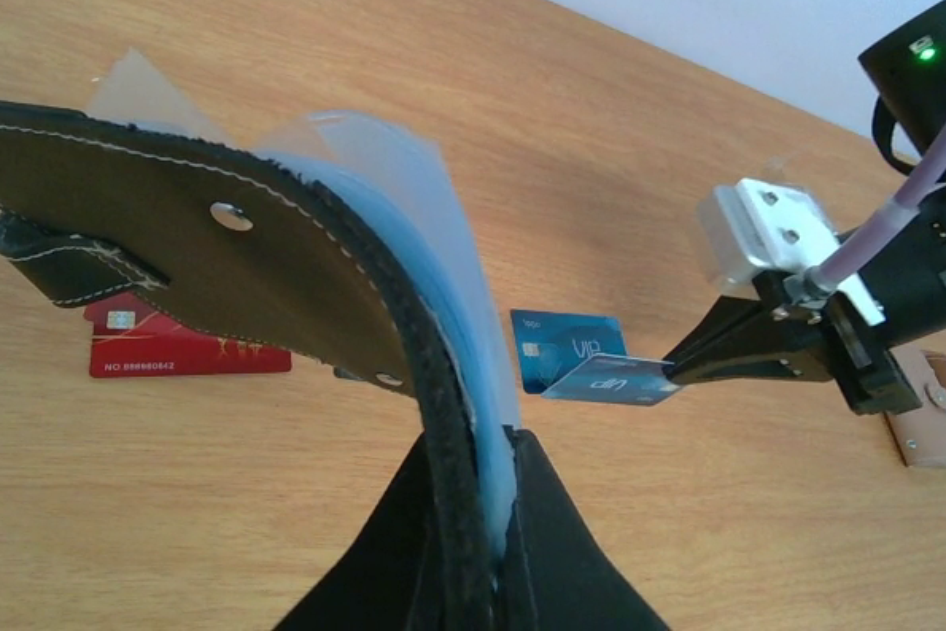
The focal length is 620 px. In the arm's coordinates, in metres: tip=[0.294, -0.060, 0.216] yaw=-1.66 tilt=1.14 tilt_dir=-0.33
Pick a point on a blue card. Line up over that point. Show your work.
Blue card: pixel (557, 344)
Where the gripper would land: (233, 597)
Offset right in the image ≈ 0.160 m
Offset up in the image ≈ 0.150 m
Image right, in the arm's axes = (cos(yaw), sin(yaw)) = (cos(-1.66), sin(-1.66)) = (-0.089, -0.996)
Image up, in the arm's axes = (-sin(yaw), cos(yaw)) = (0.996, -0.089)
Move = offset right × image right + offset up × image up = 0.160 × (-0.089, -0.996) + 0.150 × (0.996, -0.089) = (0.135, -0.173) m
New position = tip + move = (0.294, -0.060) + (0.135, -0.173) = (0.429, -0.233) m
Distance to move = √(0.135² + (-0.173)²) = 0.219 m
Lined up already (within 0.02 m)? 0.219 ≥ 0.02, so no
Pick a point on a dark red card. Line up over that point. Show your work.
Dark red card: pixel (135, 340)
Where the gripper would land: (233, 597)
Offset right in the image ≈ -0.066 m
Offset up in the image ≈ 0.096 m
Image right, in the arm's axes = (cos(yaw), sin(yaw)) = (cos(-1.66), sin(-1.66)) = (-0.089, -0.996)
Image up, in the arm's axes = (-sin(yaw), cos(yaw)) = (0.996, -0.089)
Move = offset right × image right + offset up × image up = -0.066 × (-0.089, -0.996) + 0.096 × (0.996, -0.089) = (0.101, 0.057) m
New position = tip + move = (0.294, -0.060) + (0.101, 0.057) = (0.395, -0.003) m
Distance to move = √(0.101² + 0.057²) = 0.116 m
Lined up already (within 0.02 m)? 0.116 ≥ 0.02, so no
